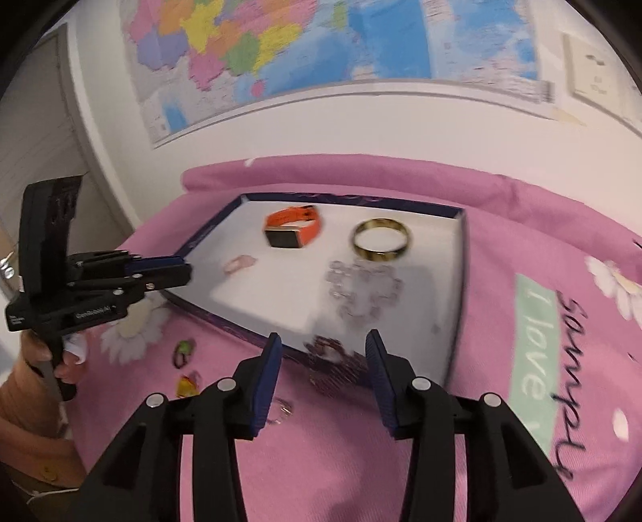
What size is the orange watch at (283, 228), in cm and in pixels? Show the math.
Physical size: about 6.2 cm
Opposite edges: (263, 230), (320, 225)
Size in the image = sqrt((320 - 263)^2 + (230 - 225)^2) = 57 px
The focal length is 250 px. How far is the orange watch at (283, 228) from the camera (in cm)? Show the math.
Distance from the camera = focal length * physical size / size in the image = 250 * 6.2 / 57 = 27.2 cm
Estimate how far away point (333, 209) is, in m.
0.283
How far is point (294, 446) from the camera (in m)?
0.128
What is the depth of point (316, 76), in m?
0.261
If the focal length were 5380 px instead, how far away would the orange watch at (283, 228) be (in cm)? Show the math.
Distance from the camera = focal length * physical size / size in the image = 5380 * 6.2 / 57 = 585.2 cm
